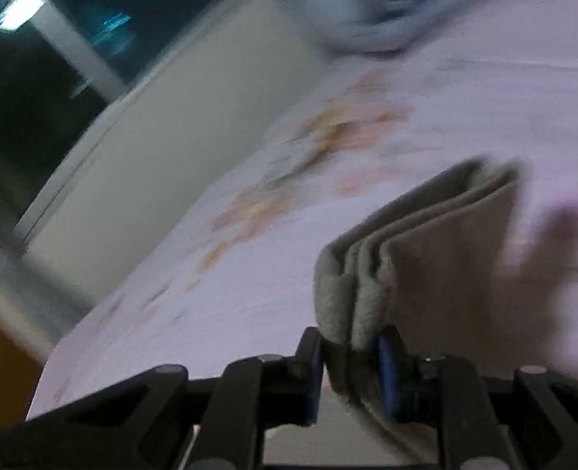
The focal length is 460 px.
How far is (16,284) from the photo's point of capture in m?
1.74

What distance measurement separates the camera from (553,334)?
201mm

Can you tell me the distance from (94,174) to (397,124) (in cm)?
156.1

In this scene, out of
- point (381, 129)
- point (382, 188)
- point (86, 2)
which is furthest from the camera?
point (86, 2)

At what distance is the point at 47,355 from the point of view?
6.531 ft

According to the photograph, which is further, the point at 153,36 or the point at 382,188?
the point at 153,36

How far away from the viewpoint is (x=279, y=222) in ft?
2.08

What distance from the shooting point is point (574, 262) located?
0.720 ft

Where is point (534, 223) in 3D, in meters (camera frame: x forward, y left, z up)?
(0.266, -0.155, 0.007)

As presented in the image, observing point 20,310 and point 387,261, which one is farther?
point 20,310

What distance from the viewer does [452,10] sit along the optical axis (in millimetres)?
762

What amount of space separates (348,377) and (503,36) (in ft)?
1.87

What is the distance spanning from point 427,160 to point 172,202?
1.53m

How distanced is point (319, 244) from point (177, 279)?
1.461ft

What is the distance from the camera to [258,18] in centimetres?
167.9

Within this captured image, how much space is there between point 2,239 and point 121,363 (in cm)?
144.2

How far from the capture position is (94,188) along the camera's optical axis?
1819 millimetres

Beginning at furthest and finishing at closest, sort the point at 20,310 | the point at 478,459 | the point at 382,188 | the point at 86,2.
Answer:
the point at 20,310 → the point at 86,2 → the point at 382,188 → the point at 478,459

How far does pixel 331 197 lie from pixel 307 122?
0.47 metres

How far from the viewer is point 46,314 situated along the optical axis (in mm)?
1779

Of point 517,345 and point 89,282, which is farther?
point 89,282

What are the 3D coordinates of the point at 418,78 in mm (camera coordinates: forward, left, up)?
(648, -189, 237)

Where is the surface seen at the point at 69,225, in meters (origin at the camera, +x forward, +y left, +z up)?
(1.852, 0.955, 0.041)
